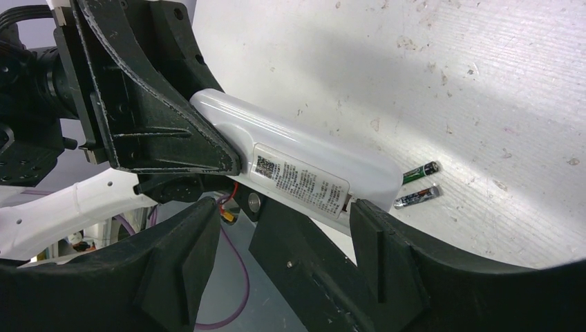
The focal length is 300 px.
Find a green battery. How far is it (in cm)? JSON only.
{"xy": [426, 169], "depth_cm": 26.4}
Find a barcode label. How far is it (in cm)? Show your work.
Location: (281, 173)
Edge pixels: (255, 162), (343, 202)
Size in pixels = sqrt((343 - 255)^2 + (202 - 162)^2) = 97 px
Physical size ≈ 5.2 cm
Distance = focal length * physical size / size in pixels = 300 * 5.2 / 97 = 16.1 cm
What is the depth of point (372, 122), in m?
0.309
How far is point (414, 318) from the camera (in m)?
0.076
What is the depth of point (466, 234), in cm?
24.9
